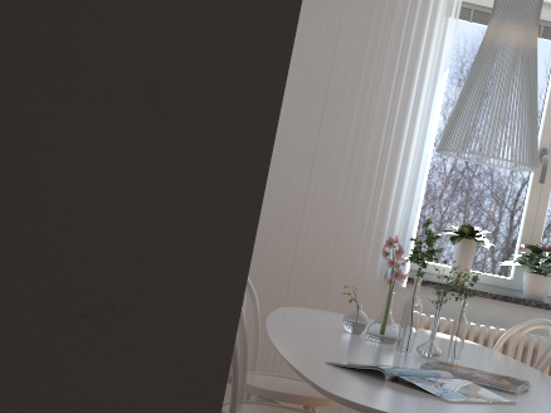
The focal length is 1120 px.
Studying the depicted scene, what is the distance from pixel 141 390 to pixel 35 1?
24 cm

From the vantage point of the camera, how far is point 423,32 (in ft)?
17.6

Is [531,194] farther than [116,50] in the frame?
Yes

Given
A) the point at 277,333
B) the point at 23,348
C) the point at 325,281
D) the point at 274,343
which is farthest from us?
the point at 325,281

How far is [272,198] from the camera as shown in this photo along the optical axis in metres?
5.35

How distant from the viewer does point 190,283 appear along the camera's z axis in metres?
0.68

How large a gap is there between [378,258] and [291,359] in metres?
2.69

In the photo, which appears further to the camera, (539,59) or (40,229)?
(539,59)

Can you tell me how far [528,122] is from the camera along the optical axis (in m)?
3.13

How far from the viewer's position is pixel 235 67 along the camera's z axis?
26.9 inches

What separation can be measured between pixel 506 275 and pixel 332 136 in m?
1.21

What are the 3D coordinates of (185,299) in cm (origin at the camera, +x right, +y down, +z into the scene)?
(-5, 6, 68)

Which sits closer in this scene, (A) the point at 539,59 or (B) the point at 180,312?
(B) the point at 180,312

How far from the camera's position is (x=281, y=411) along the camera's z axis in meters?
3.48

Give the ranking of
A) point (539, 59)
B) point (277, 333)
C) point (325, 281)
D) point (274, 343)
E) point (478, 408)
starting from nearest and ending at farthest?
point (478, 408), point (274, 343), point (277, 333), point (325, 281), point (539, 59)

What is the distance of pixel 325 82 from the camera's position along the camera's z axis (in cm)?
533

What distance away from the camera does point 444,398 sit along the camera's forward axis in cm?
249

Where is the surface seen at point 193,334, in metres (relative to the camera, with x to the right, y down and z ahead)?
(-0.05, 0.08, 0.68)

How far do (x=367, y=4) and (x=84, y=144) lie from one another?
477 centimetres

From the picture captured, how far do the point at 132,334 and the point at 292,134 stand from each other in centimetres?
466

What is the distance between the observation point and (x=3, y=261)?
680 mm

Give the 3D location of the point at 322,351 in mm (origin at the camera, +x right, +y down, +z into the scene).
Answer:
(127, 392, 3003)

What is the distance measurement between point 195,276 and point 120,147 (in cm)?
9
